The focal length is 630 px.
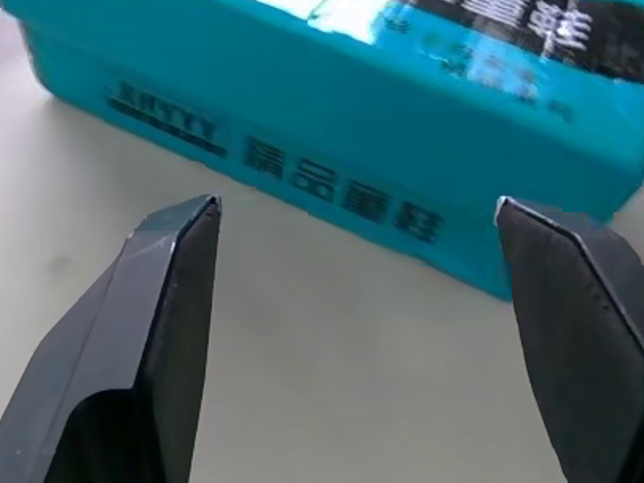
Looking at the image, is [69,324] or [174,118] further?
[174,118]

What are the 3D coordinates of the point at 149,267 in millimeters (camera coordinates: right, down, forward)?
(-21, 3, 75)

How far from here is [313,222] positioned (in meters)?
0.233

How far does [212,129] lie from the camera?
221 millimetres

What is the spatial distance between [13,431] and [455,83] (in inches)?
5.47

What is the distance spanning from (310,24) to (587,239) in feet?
0.373

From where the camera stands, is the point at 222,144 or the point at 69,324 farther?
the point at 222,144

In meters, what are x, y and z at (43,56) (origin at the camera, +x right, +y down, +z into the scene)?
(-0.105, -0.070, 0.230)

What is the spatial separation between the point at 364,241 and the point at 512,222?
0.130 metres

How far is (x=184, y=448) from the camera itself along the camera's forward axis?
76mm

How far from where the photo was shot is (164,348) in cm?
6.8

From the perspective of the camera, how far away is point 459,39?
7.02 inches

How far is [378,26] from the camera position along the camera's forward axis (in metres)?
0.175

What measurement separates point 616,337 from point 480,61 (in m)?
0.121

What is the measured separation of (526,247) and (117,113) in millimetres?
187

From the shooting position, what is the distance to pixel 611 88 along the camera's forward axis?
176mm

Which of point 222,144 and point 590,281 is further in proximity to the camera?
point 222,144

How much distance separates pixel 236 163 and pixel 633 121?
0.131 m

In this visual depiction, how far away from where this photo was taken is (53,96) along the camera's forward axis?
0.823 ft

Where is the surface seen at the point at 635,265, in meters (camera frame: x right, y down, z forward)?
(0.038, 0.003, 0.077)

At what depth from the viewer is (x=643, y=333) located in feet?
0.222
